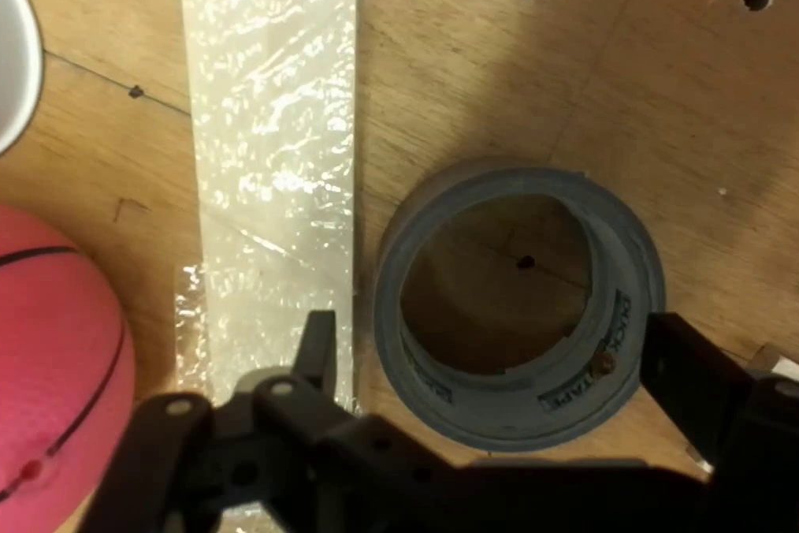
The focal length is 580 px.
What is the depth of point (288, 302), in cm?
21.5
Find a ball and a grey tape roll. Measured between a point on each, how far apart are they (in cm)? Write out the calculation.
Ball: at (6, 354), depth ≈ 16.2 cm
Grey tape roll: at (525, 409), depth ≈ 20.2 cm
Gap in the image plane ≈ 15.8 cm
Depth gap = 20.2 - 16.2 = 4.0 cm
Distance = √(gap in the image plane² + depth gap²) = √(15.8² + 4.0²) = 16.3 cm
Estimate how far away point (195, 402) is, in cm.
10.9
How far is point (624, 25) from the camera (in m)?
0.201
